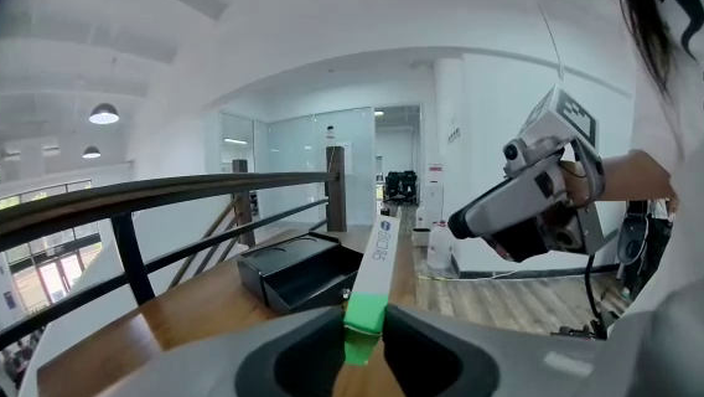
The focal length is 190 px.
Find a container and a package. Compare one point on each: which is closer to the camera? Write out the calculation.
Container: at (295, 272), depth ~ 39.4 cm
Package: at (373, 282), depth ~ 11.0 cm
Depths: 11.0 < 39.4
Closer: package
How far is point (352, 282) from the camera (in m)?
0.366
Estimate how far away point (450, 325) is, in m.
0.075
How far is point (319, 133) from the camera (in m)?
3.505
